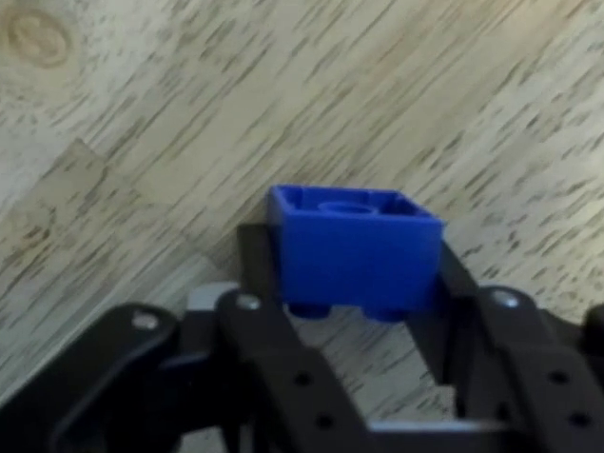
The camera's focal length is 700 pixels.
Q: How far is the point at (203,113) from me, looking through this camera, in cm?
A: 16.3
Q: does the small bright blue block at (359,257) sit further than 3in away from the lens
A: yes
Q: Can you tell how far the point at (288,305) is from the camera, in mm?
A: 147
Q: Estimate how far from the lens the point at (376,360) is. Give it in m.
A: 0.183
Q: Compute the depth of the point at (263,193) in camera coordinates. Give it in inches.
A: 6.7
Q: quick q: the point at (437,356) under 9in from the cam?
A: yes
